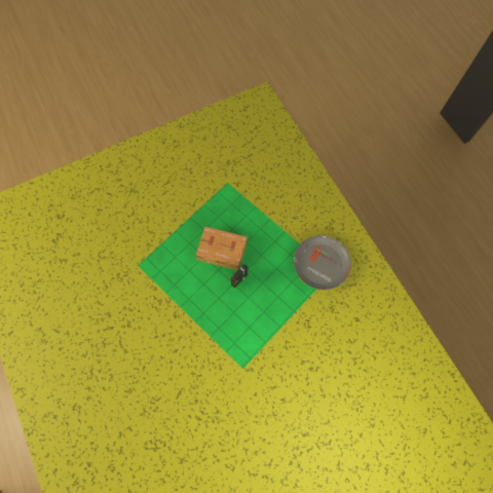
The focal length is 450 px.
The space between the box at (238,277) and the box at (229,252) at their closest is 1.3 centimetres.
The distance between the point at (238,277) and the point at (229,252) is 7.8 centimetres.
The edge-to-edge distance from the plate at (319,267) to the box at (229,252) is 13.0 centimetres.
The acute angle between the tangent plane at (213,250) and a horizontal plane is 0 deg.
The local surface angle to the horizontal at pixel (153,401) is 0 deg.
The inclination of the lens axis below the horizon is 69 deg.
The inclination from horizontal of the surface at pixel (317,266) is 0 deg.
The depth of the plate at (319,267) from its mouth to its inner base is 1.5 centimetres.
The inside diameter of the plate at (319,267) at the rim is 14.6 centimetres.
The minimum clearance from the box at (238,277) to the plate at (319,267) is 12.0 centimetres.
